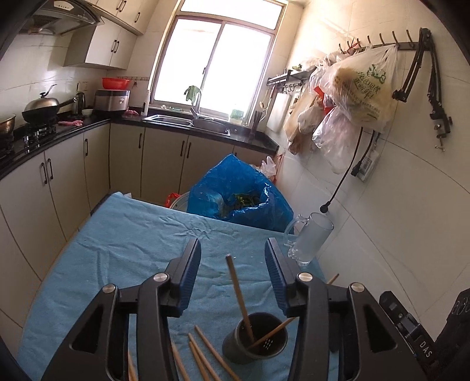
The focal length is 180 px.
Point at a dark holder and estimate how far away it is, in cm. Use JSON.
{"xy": [235, 344], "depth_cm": 19.5}
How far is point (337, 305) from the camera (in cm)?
6.2
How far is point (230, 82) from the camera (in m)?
1.654
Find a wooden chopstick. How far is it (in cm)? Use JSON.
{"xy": [242, 304], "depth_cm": 21.3}
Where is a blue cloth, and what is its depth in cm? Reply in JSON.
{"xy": [129, 241], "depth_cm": 38.8}
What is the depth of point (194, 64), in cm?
152.9
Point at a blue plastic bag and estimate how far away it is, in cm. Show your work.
Position in the image: (211, 196)
Edges: (199, 181), (286, 200)
Span in the image = √((286 − 199)² + (200 − 181)²) = 89 px
Physical span ≈ 39.7 cm
Distance = focal length × physical span / span in the image = 180 × 39.7 / 89 = 80.3 cm
